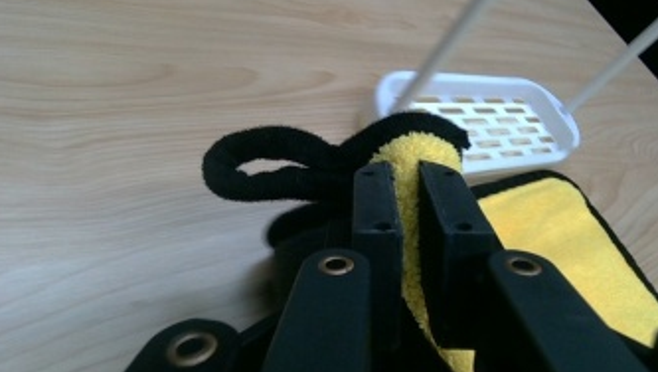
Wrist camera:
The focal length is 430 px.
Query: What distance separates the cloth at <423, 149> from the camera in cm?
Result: 10 cm
